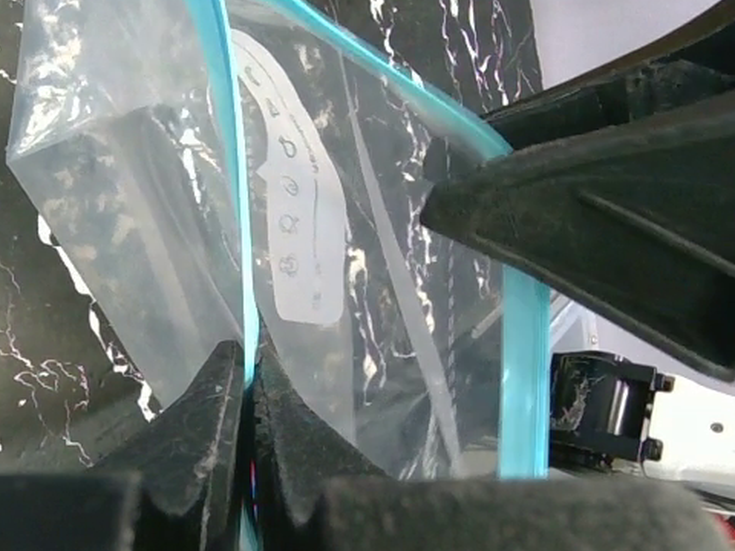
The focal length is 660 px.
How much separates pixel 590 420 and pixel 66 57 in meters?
0.40

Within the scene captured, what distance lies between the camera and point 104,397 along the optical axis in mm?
304

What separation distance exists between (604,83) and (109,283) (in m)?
0.23

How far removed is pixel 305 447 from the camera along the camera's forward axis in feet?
0.29

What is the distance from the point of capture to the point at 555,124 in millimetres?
192

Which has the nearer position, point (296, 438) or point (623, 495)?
point (623, 495)

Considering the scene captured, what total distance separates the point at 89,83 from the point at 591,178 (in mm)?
229

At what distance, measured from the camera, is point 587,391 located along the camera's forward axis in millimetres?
494

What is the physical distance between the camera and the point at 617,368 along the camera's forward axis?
0.49 m

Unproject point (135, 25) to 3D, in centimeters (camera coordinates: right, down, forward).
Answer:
(-11.1, -12.0, 30.4)

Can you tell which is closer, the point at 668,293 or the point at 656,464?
the point at 668,293

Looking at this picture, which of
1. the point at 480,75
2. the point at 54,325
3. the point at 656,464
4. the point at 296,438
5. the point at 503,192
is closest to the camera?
the point at 296,438

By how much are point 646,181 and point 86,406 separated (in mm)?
250

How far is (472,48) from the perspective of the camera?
573mm

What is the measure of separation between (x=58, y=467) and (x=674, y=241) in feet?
0.86

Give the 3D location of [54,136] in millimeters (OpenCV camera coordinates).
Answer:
(-140, -62, 277)

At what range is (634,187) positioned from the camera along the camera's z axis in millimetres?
165

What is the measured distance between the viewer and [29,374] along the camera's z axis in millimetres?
274

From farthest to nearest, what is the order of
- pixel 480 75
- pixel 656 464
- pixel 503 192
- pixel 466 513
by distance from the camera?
pixel 480 75, pixel 656 464, pixel 503 192, pixel 466 513

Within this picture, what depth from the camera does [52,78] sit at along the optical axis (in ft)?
0.91

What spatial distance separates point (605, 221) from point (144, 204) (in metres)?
0.22

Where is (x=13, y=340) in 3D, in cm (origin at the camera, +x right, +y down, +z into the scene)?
(-15.4, 2.8, 26.7)
